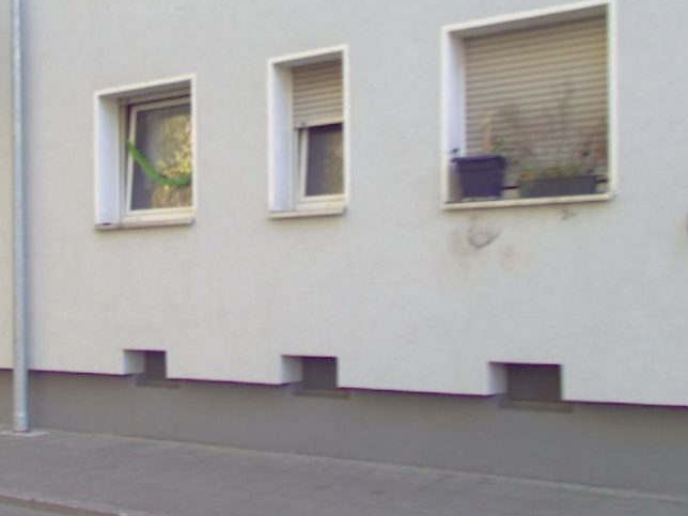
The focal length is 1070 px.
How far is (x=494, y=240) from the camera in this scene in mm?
8346

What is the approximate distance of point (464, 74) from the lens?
8825 mm

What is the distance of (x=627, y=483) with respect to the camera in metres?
7.96

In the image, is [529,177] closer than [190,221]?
Yes

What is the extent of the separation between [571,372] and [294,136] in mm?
3197

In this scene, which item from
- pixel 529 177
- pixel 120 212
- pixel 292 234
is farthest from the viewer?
pixel 120 212

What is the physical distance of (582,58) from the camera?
8.36 m

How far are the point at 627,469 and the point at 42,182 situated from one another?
6.30m

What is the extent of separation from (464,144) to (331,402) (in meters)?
2.36

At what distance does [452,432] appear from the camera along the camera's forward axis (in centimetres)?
868

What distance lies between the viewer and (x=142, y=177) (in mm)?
11010

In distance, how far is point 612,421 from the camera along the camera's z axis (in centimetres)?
808

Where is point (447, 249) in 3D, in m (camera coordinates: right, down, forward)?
(0.76, -0.06, 8.56)

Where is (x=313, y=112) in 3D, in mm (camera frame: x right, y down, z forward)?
(-292, -1250, 9570)

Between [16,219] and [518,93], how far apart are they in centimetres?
520

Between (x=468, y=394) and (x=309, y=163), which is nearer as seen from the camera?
(x=468, y=394)

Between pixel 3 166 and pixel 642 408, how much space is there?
6.86 meters

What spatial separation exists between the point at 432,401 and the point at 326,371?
1.08m

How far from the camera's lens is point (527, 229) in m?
8.22

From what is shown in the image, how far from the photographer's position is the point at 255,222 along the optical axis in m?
9.44

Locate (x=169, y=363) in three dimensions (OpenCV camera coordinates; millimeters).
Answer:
(-1645, 971, 9918)

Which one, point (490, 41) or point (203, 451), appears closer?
point (490, 41)

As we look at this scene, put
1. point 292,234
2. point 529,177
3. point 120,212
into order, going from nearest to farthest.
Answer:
point 529,177 → point 292,234 → point 120,212
